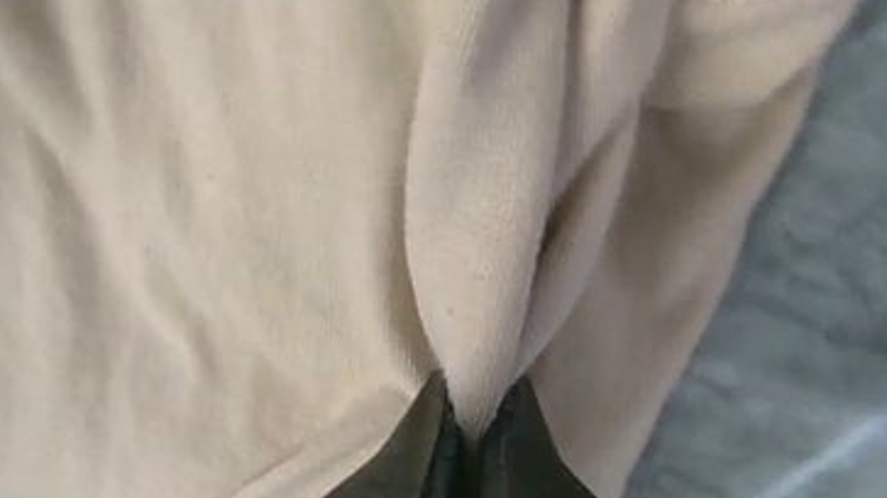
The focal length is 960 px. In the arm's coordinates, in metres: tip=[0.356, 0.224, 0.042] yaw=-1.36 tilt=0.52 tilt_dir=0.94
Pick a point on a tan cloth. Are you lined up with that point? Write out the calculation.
Tan cloth: pixel (211, 67)
Spot straight below the gripper: (541, 311)
Gap right in the picture ≈ -0.044 m
Gap up in the picture ≈ 0.046 m
Picture right, in the arm's axes = (cos(yaw), sin(yaw)) = (cos(-1.36), sin(-1.36)) = (0.209, -0.978)
Picture up, in the arm's axes = (-sin(yaw), cos(yaw)) = (0.978, 0.209)
Move = gap right · picture right + gap up · picture up = -0.044 · (0.209, -0.978) + 0.046 · (0.978, 0.209) = (0.036, 0.053) m
Goal = tip + move = (0.356, 0.224) + (0.036, 0.053) = (0.392, 0.277) m
Length of the move = √(0.036² + 0.053²) = 0.064 m
Lined up (within 0.02 m)? 0.064 ≥ 0.02, so no
